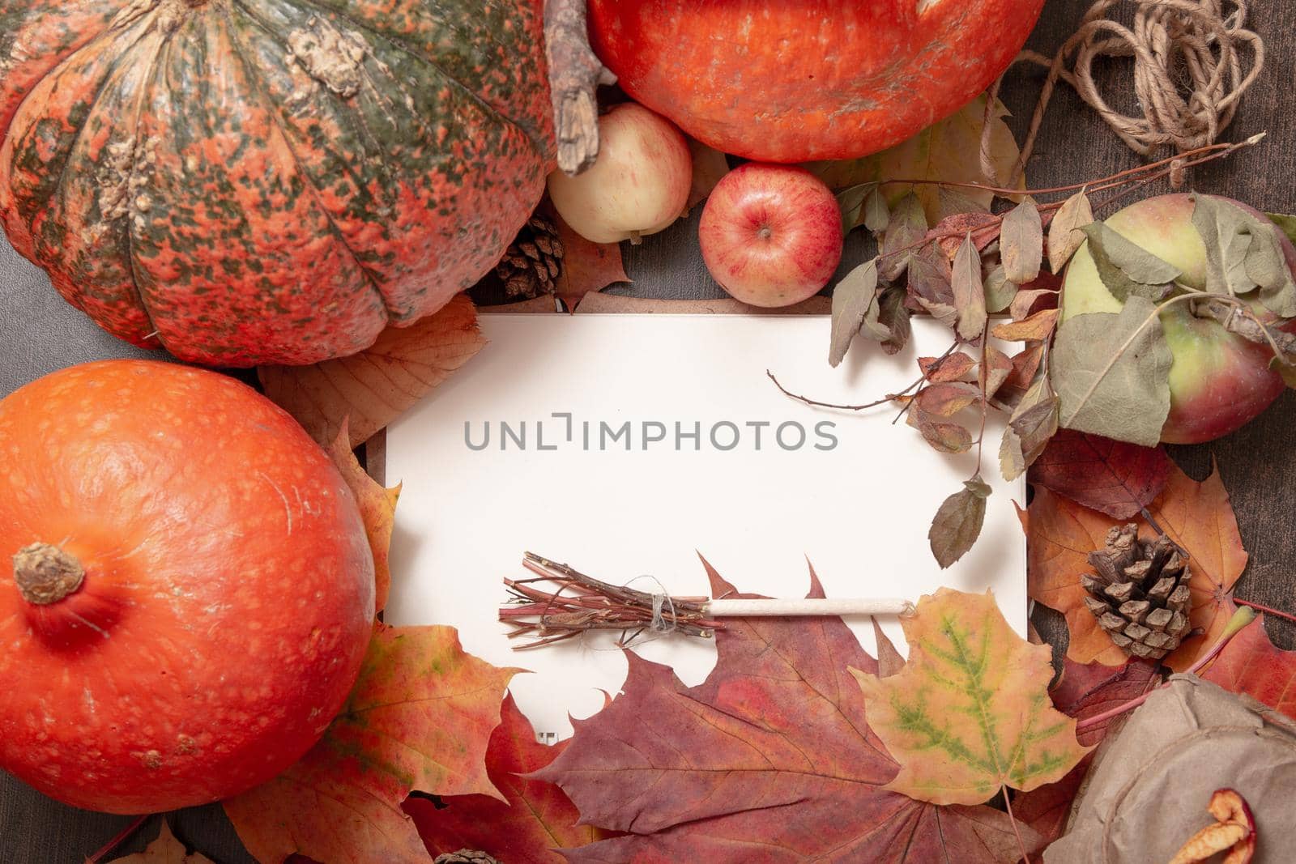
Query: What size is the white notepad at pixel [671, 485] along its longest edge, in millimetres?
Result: That's around 242 mm.
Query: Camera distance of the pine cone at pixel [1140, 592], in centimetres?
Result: 52.7 cm.
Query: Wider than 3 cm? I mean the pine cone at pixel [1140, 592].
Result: yes
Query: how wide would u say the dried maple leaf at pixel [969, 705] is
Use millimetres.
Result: That'd be about 75 mm.
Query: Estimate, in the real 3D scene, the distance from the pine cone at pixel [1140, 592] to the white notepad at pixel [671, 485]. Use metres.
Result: Close to 0.182 m.
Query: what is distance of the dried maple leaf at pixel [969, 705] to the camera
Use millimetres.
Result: Maybe 503 mm.
